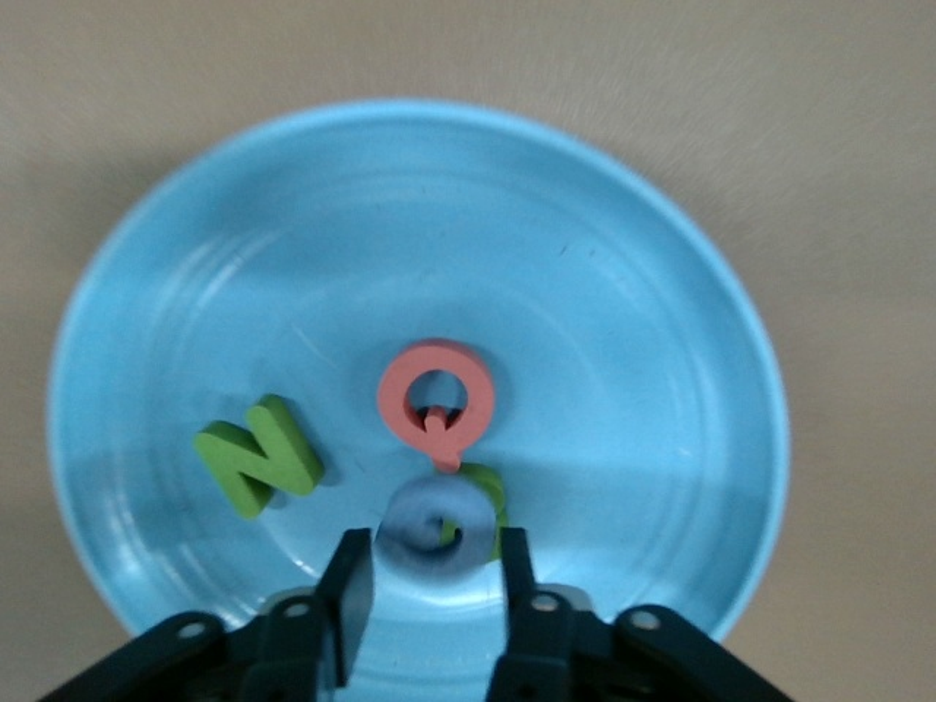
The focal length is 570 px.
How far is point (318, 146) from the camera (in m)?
0.13
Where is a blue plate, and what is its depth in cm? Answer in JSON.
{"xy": [585, 262], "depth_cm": 14.3}
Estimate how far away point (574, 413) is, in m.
0.16
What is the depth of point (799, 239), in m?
0.15
